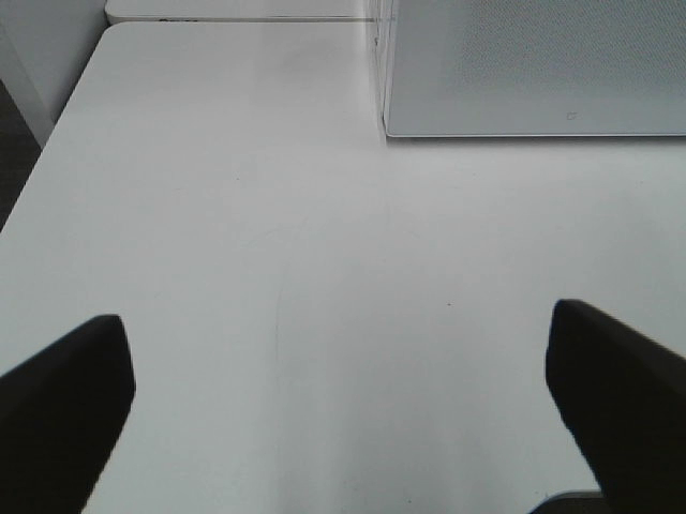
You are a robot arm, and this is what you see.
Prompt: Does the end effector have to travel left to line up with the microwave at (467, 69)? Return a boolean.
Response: false

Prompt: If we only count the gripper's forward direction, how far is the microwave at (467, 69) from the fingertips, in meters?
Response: 0.392 m forward.

